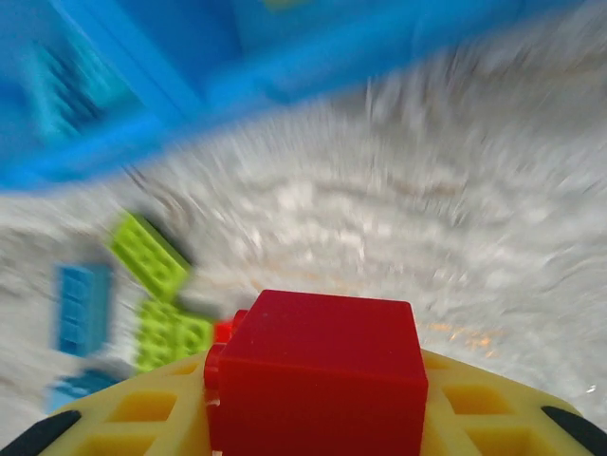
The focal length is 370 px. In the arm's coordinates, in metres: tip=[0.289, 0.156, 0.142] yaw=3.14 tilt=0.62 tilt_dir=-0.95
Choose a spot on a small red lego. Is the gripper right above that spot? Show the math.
Small red lego: pixel (319, 374)
Where the gripper would land: (309, 368)
Gap right in the image ≈ 0.014 m
Gap up in the image ≈ 0.009 m
Image right, in the arm's axes = (cos(yaw), sin(yaw)) = (cos(3.14), sin(3.14)) = (-1.000, 0.002)
Image up, in the arm's axes = (-sin(yaw), cos(yaw)) = (-0.002, -1.000)
Move = gap right × image right + gap up × image up = 0.014 × (-1.000, 0.002) + 0.009 × (-0.002, -1.000) = (-0.014, -0.009) m
New position = tip + move = (0.289, 0.156) + (-0.014, -0.009) = (0.275, 0.147) m
Length of the move = √((-0.014)² + (-0.009)²) = 0.017 m
Lined up (within 0.02 m)? 0.017 < 0.02, so yes
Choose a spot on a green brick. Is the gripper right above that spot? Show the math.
Green brick: pixel (153, 260)
Where the gripper would land: (309, 368)
Gap right in the image ≈ -0.154 m
Gap up in the image ≈ 0.025 m
Image right, in the arm's axes = (cos(yaw), sin(yaw)) = (cos(3.14), sin(3.14)) = (-1.000, 0.002)
Image up, in the arm's axes = (-sin(yaw), cos(yaw)) = (-0.002, -1.000)
Move = gap right × image right + gap up × image up = -0.154 × (-1.000, 0.002) + 0.025 × (-0.002, -1.000) = (0.154, -0.025) m
New position = tip + move = (0.289, 0.156) + (0.154, -0.025) = (0.443, 0.131) m
Length of the move = √(0.154² + (-0.025)²) = 0.156 m
Lined up (within 0.02 m)? 0.156 ≥ 0.02, so no
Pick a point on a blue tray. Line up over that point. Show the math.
Blue tray: pixel (106, 80)
Where the gripper would land: (309, 368)
Gap right in the image ≈ -0.176 m
Gap up in the image ≈ 0.147 m
Image right, in the arm's axes = (cos(yaw), sin(yaw)) = (cos(3.14), sin(3.14)) = (-1.000, 0.002)
Image up, in the arm's axes = (-sin(yaw), cos(yaw)) = (-0.002, -1.000)
Move = gap right × image right + gap up × image up = -0.176 × (-1.000, 0.002) + 0.147 × (-0.002, -1.000) = (0.176, -0.147) m
New position = tip + move = (0.289, 0.156) + (0.176, -0.147) = (0.465, 0.009) m
Length of the move = √(0.176² + (-0.147)²) = 0.229 m
Lined up before moving (within 0.02 m)? 0.229 ≥ 0.02, so no
